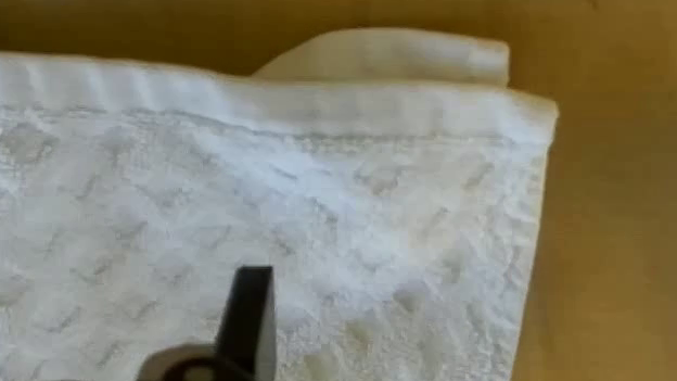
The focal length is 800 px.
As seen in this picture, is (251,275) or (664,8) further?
(664,8)

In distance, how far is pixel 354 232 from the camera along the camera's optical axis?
21.6 cm

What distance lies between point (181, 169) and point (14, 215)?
2.05 inches

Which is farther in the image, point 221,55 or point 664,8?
point 221,55

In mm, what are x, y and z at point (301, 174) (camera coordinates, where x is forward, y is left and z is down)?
(210, 10, -4)

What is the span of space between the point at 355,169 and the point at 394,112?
1.9 cm

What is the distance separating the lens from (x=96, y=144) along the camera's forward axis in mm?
216

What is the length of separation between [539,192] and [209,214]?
9.0cm

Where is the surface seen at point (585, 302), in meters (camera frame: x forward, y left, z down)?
(0.218, -0.068, 0.031)

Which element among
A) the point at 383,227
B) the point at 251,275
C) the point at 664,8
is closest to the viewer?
the point at 251,275

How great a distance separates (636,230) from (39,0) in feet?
0.57

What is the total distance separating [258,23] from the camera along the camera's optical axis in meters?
0.21

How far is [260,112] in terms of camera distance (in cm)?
20.3

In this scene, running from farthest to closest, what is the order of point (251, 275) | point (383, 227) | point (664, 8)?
point (383, 227) → point (664, 8) → point (251, 275)

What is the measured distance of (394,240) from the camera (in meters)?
0.21

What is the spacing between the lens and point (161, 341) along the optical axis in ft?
0.81

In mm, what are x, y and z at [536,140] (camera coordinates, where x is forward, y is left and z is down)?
(195, -49, -12)

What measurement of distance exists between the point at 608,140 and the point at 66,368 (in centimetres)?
17.2

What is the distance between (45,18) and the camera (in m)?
0.23

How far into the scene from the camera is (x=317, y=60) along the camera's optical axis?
0.668 ft

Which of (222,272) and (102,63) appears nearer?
(102,63)

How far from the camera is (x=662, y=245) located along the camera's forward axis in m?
0.21

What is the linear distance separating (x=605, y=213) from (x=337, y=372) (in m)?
0.09
